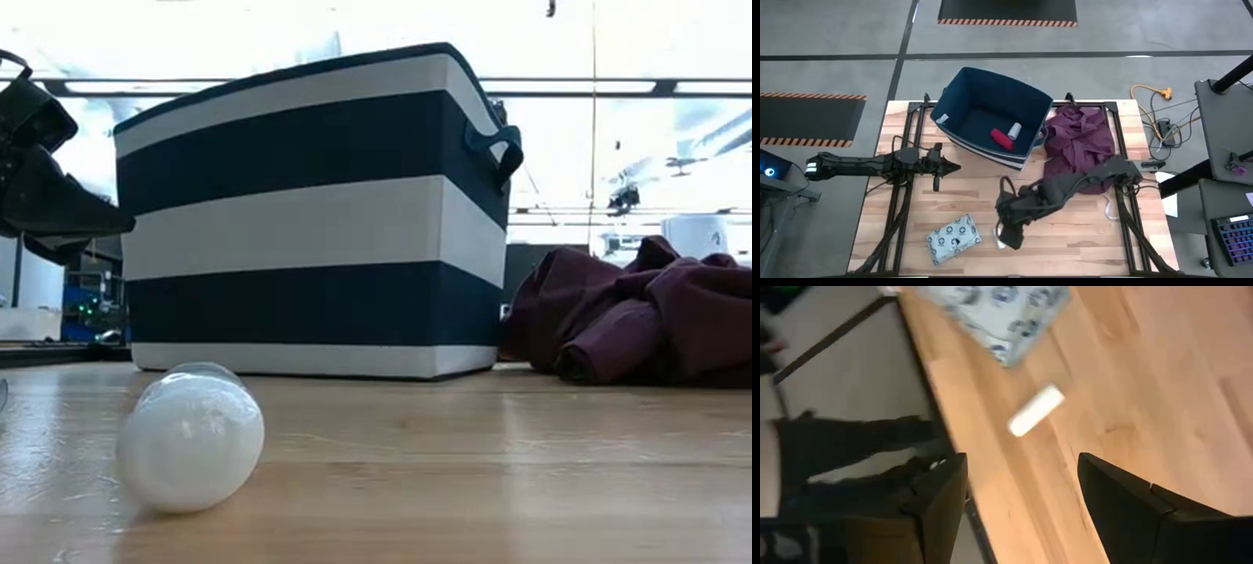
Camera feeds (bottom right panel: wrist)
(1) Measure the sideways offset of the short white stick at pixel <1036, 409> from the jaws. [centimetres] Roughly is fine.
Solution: Roughly 3 cm right.
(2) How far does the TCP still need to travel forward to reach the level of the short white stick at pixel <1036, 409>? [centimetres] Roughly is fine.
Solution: Estimated 20 cm.
